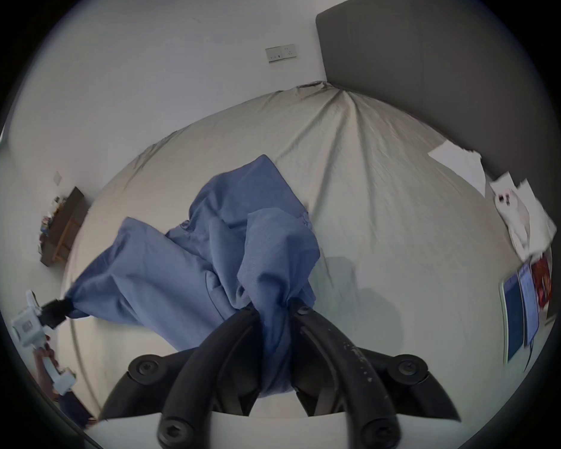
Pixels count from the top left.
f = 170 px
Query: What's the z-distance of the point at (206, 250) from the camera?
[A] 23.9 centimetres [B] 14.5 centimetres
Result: [A]
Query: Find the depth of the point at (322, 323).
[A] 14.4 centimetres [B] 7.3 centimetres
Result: [B]
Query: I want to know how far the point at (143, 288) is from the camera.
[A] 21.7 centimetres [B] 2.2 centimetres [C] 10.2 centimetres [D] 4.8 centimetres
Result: [A]
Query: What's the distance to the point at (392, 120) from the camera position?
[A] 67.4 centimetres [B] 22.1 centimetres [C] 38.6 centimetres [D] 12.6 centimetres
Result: [C]
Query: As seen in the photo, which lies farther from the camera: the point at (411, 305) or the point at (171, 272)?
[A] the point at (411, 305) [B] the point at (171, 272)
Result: [B]
